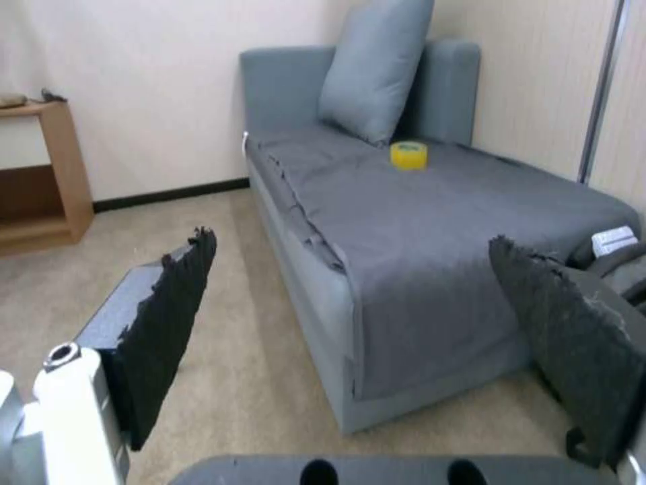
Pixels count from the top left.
Is the point at (x=334, y=166) nearer to the camera than the point at (x=221, y=31), or the other way round?
From the camera's viewpoint, the closer of the point at (x=221, y=31) and the point at (x=334, y=166) is the point at (x=334, y=166).
Tell me the distance from the viewpoint to the point at (x=255, y=162). Roughly is fine.
The point at (x=255, y=162) has a depth from the camera of 1.3m.
How much larger is the depth of the point at (x=175, y=66) than that of the point at (x=53, y=126)? Roughly is fine.
Along the optical axis, the point at (x=175, y=66) is offset behind the point at (x=53, y=126) by 0.3m.
How much distance lies between the point at (x=53, y=126) and the point at (x=214, y=316), point to point? Roughly is fine.
Measured in 3D, the distance from the point at (x=53, y=126) to the point at (x=214, y=316) is 1.0m.
Which object lies further away from the lens, the point at (x=214, y=316) or the point at (x=161, y=54)?
Comparing how far the point at (x=214, y=316) and the point at (x=161, y=54) are from the camera, the farther is the point at (x=161, y=54).
